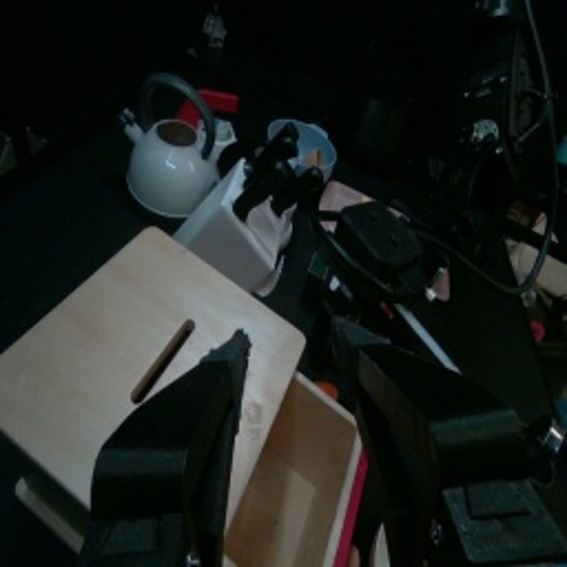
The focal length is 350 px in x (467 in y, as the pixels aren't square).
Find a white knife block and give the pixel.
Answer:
[229,233]

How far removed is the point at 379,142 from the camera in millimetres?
736

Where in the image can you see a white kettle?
(173, 151)

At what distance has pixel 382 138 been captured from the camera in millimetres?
733

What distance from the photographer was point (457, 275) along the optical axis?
24.34 inches

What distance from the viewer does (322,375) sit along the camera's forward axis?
0.41m

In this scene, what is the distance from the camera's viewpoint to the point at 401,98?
2.332 feet

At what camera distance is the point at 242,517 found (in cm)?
30.4
